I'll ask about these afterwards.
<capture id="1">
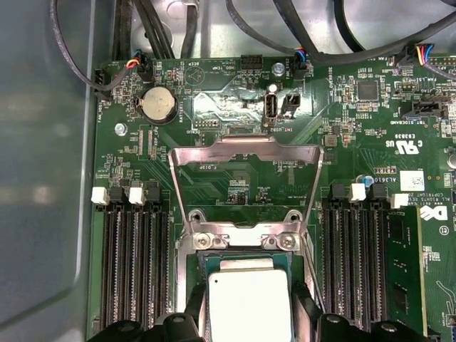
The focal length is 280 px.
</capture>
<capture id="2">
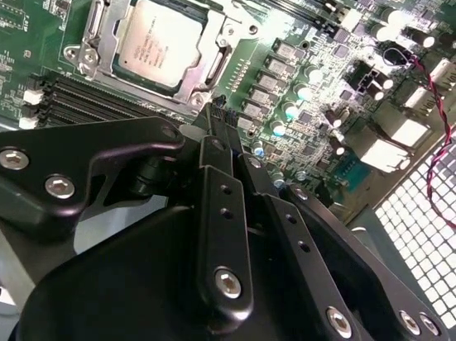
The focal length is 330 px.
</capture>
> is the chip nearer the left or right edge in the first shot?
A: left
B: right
B
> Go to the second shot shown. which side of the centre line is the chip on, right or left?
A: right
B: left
B
